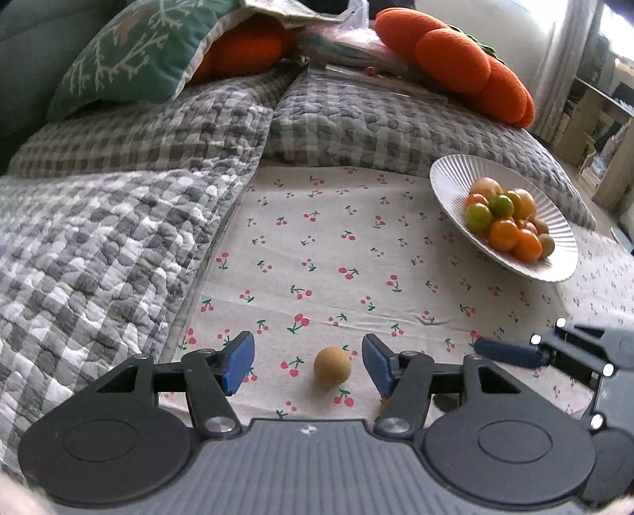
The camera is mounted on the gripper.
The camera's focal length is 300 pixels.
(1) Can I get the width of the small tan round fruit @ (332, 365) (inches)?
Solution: About 1.0 inches.
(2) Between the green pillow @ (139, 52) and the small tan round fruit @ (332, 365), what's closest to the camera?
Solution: The small tan round fruit.
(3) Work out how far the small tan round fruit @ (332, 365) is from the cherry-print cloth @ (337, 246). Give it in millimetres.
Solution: About 126 millimetres.
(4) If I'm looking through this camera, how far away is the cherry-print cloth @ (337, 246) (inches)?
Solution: About 10.9 inches.
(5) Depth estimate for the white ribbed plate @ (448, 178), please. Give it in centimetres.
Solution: About 31.2 centimetres.
